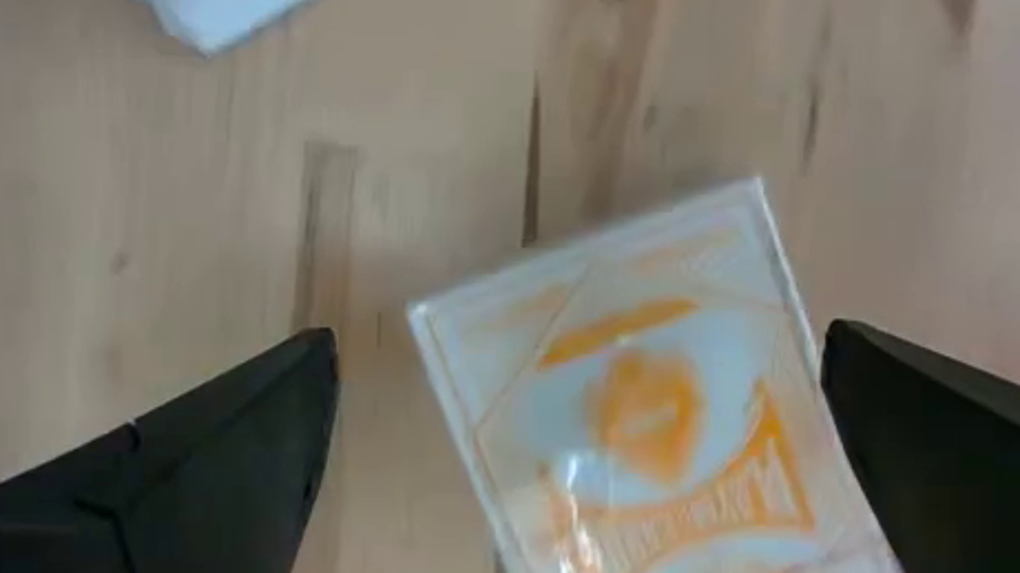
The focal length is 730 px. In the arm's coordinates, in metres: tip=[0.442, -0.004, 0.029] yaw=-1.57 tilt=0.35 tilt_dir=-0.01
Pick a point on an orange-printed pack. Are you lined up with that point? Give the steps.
Orange-printed pack: at (625, 355)
Spot straight below the gripper: (588, 350)
Offset right in the picture ≈ 0.007 m
Offset up in the picture ≈ -0.001 m
Picture right, in the arm's axes = (cos(yaw), sin(yaw)) = (cos(-1.57), sin(-1.57)) = (0.001, -1.000)
Picture up, in the arm's axes = (-sin(yaw), cos(yaw)) = (1.000, 0.001)
Move = offset right × picture right + offset up × picture up = 0.007 × (0.001, -1.000) + (-0.001) × (1.000, 0.001) = (-0.001, -0.007) m
New position = tip + move = (0.442, -0.004) + (-0.001, -0.007) = (0.441, -0.011) m
Length of the move = √((-0.001)² + (-0.007)²) = 0.007 m
Lined up (within 0.02 m)? 0.007 < 0.02, so yes
